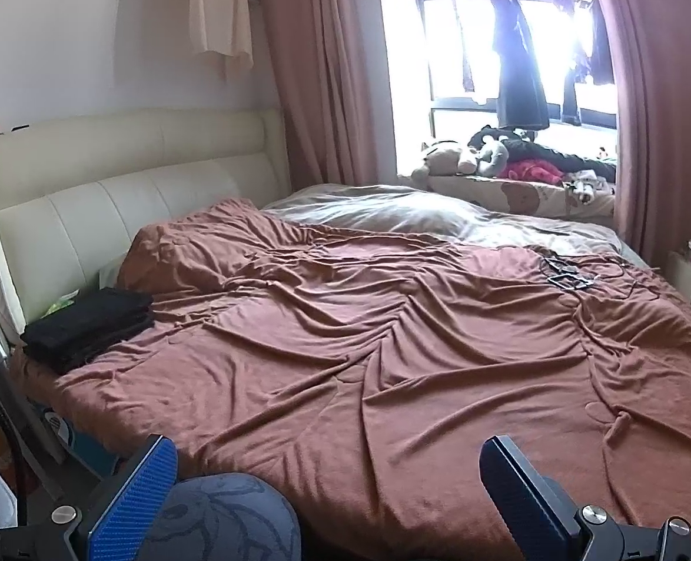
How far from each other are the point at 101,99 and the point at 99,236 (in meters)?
0.68

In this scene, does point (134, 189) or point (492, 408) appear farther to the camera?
point (134, 189)

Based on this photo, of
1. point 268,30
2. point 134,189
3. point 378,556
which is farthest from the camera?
point 268,30

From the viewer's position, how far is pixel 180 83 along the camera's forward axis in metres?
1.67

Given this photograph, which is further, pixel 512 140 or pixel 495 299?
pixel 512 140

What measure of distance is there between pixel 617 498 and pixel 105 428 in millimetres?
604

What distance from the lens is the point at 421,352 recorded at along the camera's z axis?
49.9 cm

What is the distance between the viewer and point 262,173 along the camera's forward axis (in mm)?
2101

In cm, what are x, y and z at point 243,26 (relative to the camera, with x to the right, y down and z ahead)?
(-58.9, -160.6, 184.4)

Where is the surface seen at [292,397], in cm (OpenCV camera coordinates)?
(-6.0, 13.3, 40.6)

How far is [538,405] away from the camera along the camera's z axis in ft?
1.20

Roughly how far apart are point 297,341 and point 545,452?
0.38m

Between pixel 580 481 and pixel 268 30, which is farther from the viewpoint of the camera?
pixel 268 30

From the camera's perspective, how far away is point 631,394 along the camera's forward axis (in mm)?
351

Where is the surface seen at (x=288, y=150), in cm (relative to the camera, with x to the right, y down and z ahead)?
(-35.9, -86.1, 231.1)

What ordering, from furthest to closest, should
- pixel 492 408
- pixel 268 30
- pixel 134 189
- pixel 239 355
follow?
pixel 268 30, pixel 134 189, pixel 239 355, pixel 492 408

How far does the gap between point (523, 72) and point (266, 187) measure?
1742 millimetres

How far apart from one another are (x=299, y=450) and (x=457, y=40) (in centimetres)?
266.0

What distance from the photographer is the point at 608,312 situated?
541 mm

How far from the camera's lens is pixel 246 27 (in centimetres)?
186.1

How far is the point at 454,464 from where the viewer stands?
303mm

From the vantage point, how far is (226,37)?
70.30 inches

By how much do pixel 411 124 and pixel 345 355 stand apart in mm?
2190
